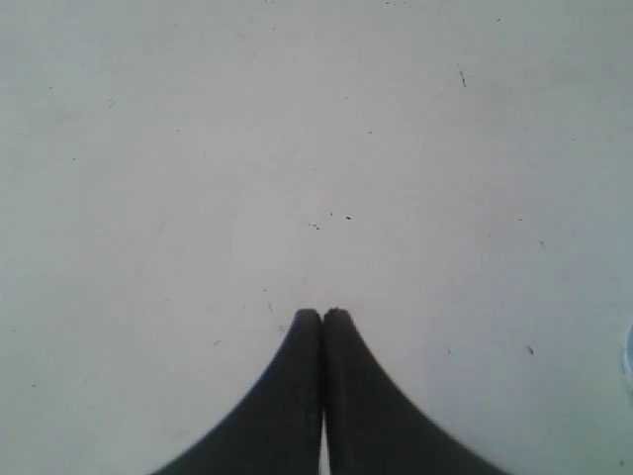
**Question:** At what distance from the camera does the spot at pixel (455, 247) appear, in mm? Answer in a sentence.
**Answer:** Looking through the camera, the spot at pixel (455, 247) is about 298 mm away.

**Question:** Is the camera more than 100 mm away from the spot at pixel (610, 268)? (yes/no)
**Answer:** yes

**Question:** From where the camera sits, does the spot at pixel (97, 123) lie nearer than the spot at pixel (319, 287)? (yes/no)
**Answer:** no

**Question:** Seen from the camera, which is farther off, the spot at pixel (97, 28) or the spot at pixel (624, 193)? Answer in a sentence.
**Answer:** Comparing how far the spot at pixel (97, 28) and the spot at pixel (624, 193) are from the camera, the farther is the spot at pixel (97, 28).

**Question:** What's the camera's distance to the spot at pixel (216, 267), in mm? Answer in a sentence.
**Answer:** Measured from the camera, the spot at pixel (216, 267) is 301 mm away.

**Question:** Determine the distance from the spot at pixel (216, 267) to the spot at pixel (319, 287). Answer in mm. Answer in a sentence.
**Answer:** Measured in 3D, the distance from the spot at pixel (216, 267) to the spot at pixel (319, 287) is 67 mm.

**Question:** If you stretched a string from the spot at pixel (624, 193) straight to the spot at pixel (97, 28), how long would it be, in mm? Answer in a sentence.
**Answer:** Taking depth into account, the spot at pixel (624, 193) and the spot at pixel (97, 28) are 565 mm apart.

